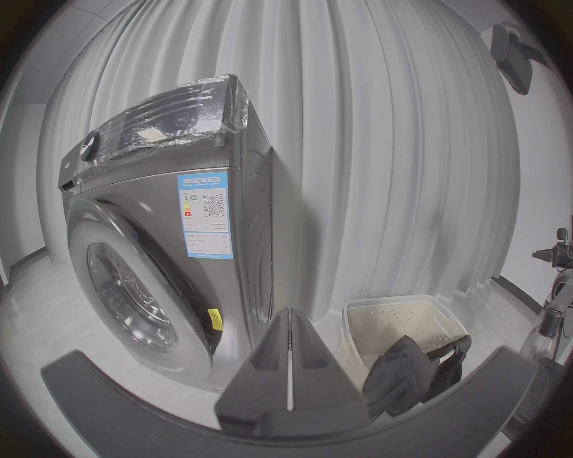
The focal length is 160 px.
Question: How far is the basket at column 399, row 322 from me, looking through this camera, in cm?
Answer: In this image, the depth of the basket at column 399, row 322 is roughly 45.9 centimetres.

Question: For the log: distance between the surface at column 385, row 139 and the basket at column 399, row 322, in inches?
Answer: The surface at column 385, row 139 and the basket at column 399, row 322 are 28.4 inches apart.

